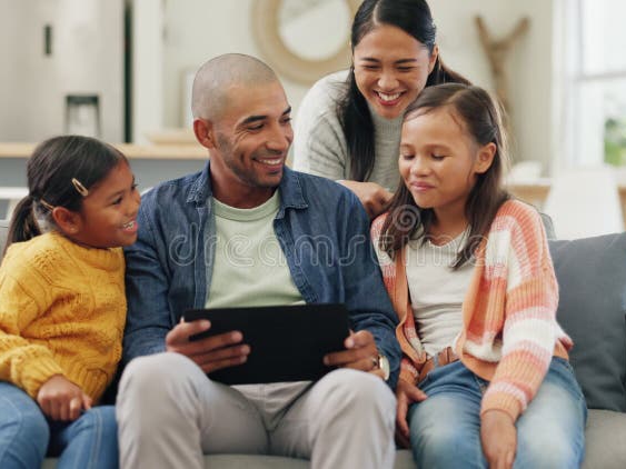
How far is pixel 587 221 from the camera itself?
411 cm

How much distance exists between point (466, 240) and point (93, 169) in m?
0.76

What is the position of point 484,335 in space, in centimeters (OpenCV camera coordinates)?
(33, 20, 180)

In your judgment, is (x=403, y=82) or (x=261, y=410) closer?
(x=261, y=410)

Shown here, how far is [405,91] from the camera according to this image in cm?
223

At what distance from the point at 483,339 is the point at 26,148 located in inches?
126

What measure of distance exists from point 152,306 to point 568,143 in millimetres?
5521

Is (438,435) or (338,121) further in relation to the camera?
(338,121)

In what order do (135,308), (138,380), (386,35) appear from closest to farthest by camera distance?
(138,380)
(135,308)
(386,35)

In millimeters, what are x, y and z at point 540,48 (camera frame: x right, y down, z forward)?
(1722, -1407, 6989)

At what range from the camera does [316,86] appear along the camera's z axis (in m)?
2.47

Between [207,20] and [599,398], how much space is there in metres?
5.60

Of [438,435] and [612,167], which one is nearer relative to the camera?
[438,435]

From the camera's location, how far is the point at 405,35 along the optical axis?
2.18 metres

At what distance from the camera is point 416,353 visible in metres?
1.89

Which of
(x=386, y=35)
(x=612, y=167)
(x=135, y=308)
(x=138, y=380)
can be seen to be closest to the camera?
(x=138, y=380)

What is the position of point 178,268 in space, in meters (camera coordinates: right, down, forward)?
(-0.27, 0.07, 1.88)

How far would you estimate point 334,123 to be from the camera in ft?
7.79

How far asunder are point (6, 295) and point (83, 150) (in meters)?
0.31

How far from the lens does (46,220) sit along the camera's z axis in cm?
186

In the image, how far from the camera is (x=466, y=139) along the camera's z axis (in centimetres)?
189

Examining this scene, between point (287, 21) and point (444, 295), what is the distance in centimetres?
551

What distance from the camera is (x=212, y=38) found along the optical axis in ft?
23.1
